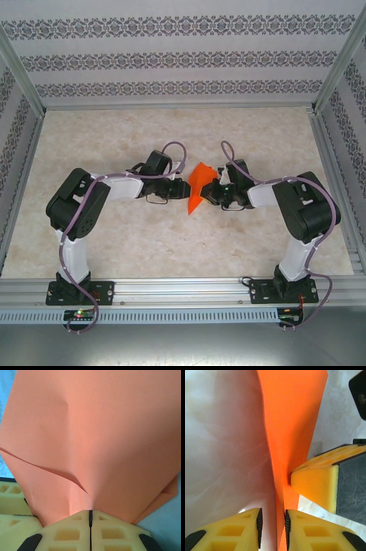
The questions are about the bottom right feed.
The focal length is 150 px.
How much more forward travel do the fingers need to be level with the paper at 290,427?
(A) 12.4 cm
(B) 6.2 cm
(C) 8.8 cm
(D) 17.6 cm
(B) 6.2 cm
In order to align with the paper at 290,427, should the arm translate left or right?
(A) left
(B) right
(B) right
